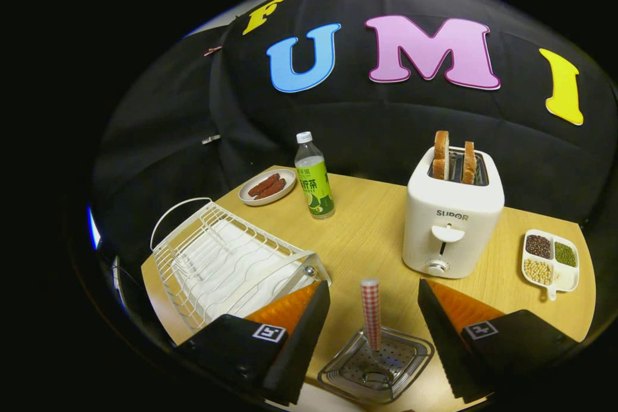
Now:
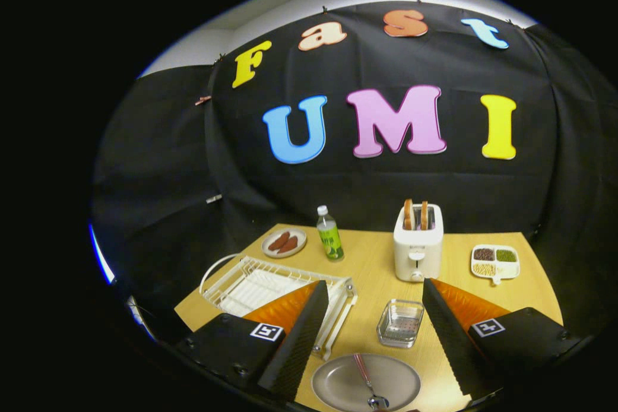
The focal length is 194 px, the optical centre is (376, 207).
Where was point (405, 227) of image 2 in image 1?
[434, 172]
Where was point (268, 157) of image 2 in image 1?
[268, 90]
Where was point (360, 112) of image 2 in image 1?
[381, 35]
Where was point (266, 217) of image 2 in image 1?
[265, 159]
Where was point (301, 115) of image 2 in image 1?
[308, 43]
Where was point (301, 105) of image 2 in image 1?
[309, 34]
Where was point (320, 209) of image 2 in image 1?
[301, 135]
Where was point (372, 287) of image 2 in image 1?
[361, 268]
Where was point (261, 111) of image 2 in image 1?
[266, 46]
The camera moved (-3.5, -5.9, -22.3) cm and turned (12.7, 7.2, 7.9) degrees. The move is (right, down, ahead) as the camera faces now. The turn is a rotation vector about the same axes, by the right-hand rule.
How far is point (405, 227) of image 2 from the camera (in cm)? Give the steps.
In image 1: (434, 172)
Lens distortion: too large to triangulate
Depth by eye ≈ 49.2 cm
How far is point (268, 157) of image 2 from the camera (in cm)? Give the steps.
In image 1: (268, 90)
Lens distortion: too large to triangulate
Depth by eye ≈ 78.2 cm
